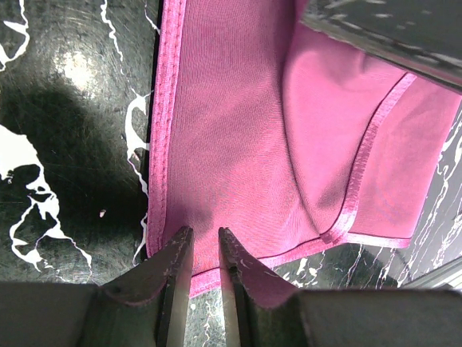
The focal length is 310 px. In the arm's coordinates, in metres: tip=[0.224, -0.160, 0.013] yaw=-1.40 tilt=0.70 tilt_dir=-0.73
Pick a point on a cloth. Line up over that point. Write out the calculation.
Cloth: pixel (294, 141)
Where the gripper would land: (197, 229)
Offset right in the image: about 0.059 m
Offset up in the image: about 0.036 m
Image right, in the arm's axes = (cos(yaw), sin(yaw)) = (cos(-1.40), sin(-1.40)) = (0.170, -0.985)
Image up, in the arm's axes = (-sin(yaw), cos(yaw)) = (0.985, 0.170)
Move = offset right * image right + offset up * image up = 0.059 * (0.170, -0.985) + 0.036 * (0.985, 0.170) = (0.045, -0.052) m
Target = tip + move = (0.224, -0.160) + (0.045, -0.052) = (0.269, -0.212) m
Distance to move = sqrt(0.045^2 + (-0.052)^2) = 0.069 m
Lined up already (within 0.02 m)? 0.069 >= 0.02, so no
